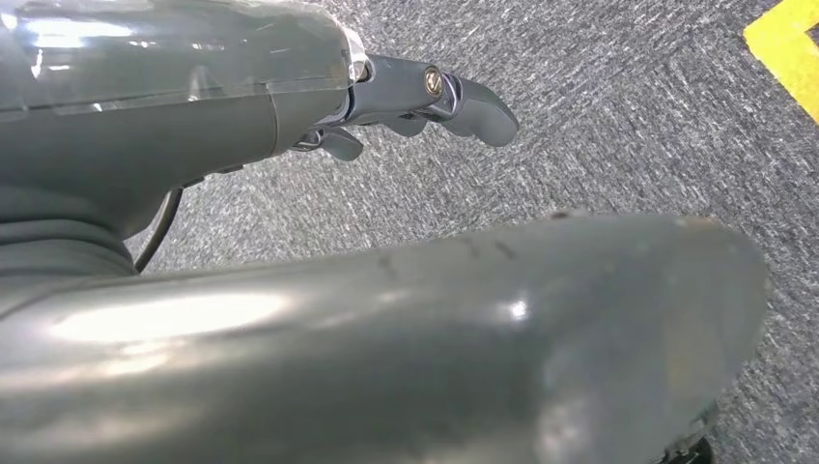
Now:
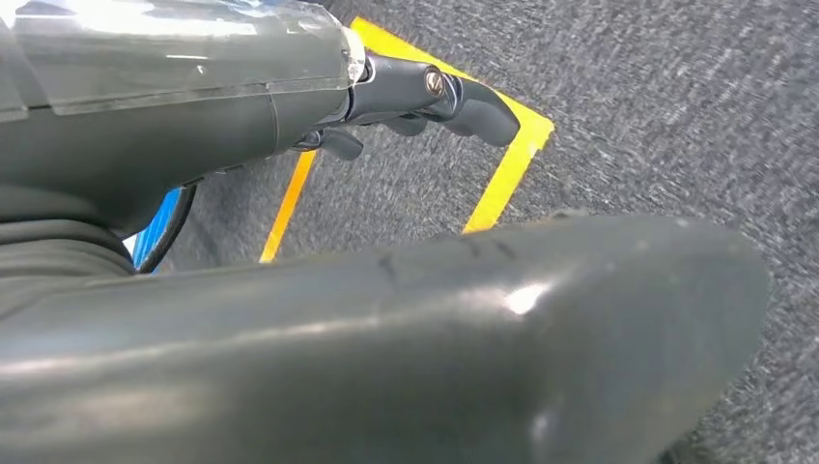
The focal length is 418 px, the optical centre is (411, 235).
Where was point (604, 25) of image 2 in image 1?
out of view
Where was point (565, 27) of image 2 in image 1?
out of view
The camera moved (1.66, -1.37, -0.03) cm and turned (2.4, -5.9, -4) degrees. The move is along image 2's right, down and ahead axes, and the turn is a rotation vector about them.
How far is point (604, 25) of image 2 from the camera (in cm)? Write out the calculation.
Same point in image 1: out of view, so can't triangulate
Depth by eye ≈ 62.1 cm
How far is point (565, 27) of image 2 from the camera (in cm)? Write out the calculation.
Same point in image 1: out of view, so can't triangulate
Depth by eye ≈ 65.3 cm
